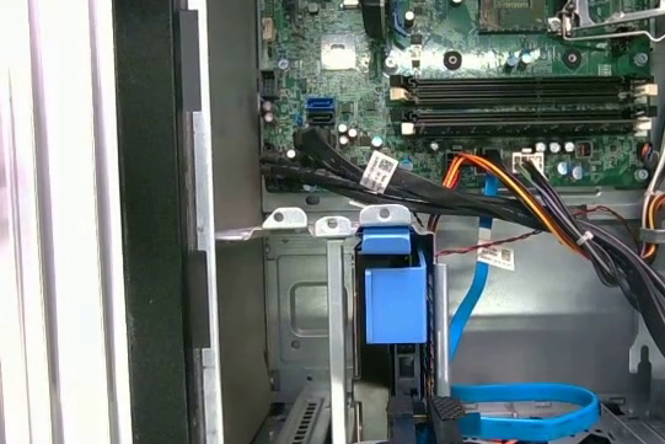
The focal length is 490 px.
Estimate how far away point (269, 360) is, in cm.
32.2
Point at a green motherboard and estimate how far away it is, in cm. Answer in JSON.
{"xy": [471, 3], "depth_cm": 30.3}
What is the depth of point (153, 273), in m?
0.151
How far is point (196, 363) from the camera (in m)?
0.157
